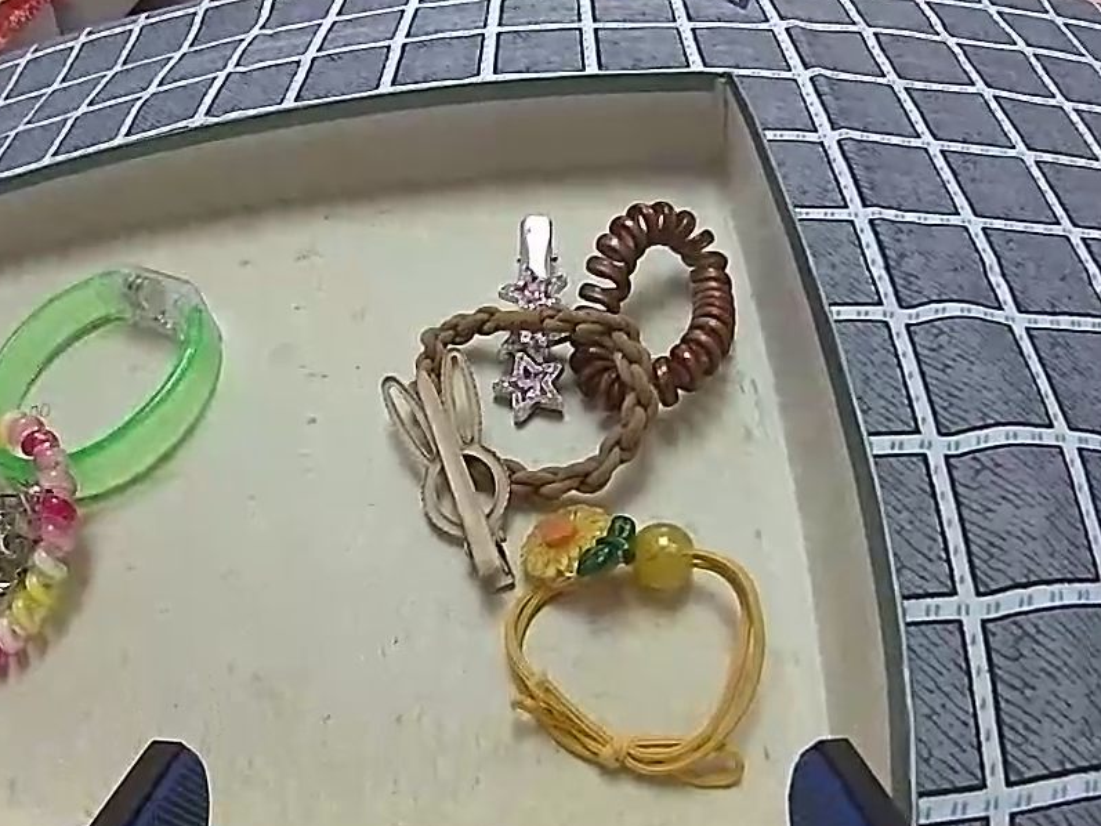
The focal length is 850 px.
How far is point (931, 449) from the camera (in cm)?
18.5
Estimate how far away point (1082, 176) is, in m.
0.232
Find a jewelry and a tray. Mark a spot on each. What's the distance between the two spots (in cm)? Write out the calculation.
Jewelry: pixel (575, 542), depth ≈ 17.0 cm
Tray: pixel (268, 605), depth ≈ 18.2 cm
Difference in the image plane ≈ 6.7 cm
Depth difference = 18.2 − 17.0 = 1.2 cm
Distance = √(difference in the image plane² + depth difference²) = √(6.7² + 1.2²) = 6.8 cm
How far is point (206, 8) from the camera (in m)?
0.368
